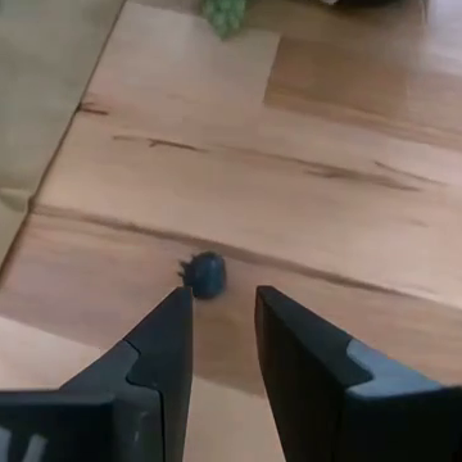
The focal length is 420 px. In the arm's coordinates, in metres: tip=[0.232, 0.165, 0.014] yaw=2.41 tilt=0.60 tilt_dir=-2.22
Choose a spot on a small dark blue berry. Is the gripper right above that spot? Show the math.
Small dark blue berry: pixel (208, 272)
Spot straight below the gripper: (227, 308)
Error right in the picture ~ -0.007 m
Error up in the picture ~ 0.010 m
Picture right, in the arm's axes = (cos(yaw), sin(yaw)) = (cos(2.41), sin(2.41)) = (-0.744, 0.668)
Picture up, in the arm's axes = (-sin(yaw), cos(yaw)) = (-0.668, -0.744)
Move = error right * picture right + error up * picture up = -0.007 * (-0.744, 0.668) + 0.010 * (-0.668, -0.744) = (-0.001, -0.012) m
Goal = tip + move = (0.232, 0.165) + (-0.001, -0.012) = (0.231, 0.153) m
Distance to move = sqrt((-0.001)**2 + (-0.012)**2) = 0.012 m
Lined up (within 0.02 m)? 0.012 < 0.02, so yes
